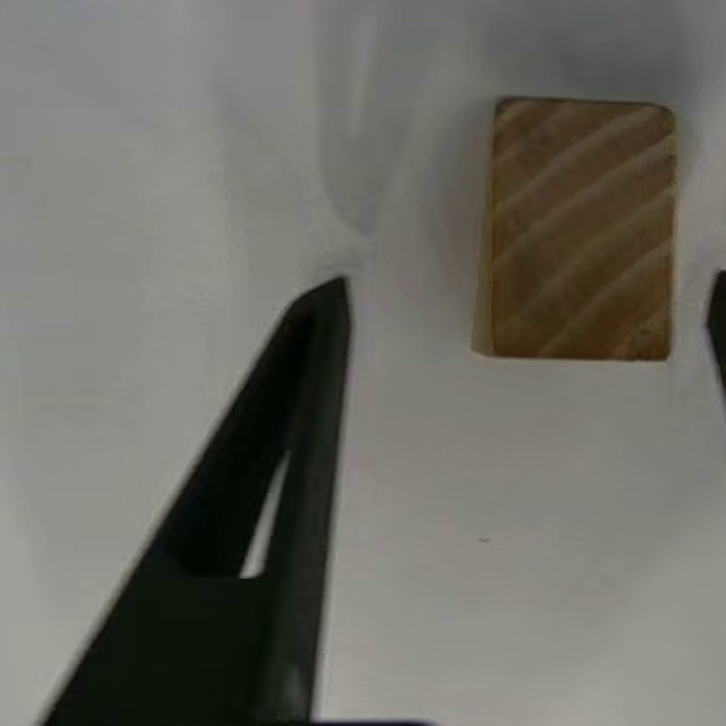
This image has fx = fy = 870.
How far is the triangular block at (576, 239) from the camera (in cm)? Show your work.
Physical span ≈ 3.4 cm
Edges: (571, 359), (582, 101)
Apparent span = √((582 - 571)² + (359 - 101)²) = 258 px
Distance = focal length × physical span / apparent span = 870 × 3.4 / 258 = 11.5 cm
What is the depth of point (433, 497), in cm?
18.4
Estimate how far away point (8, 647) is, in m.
0.23
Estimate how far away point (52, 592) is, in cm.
21.1
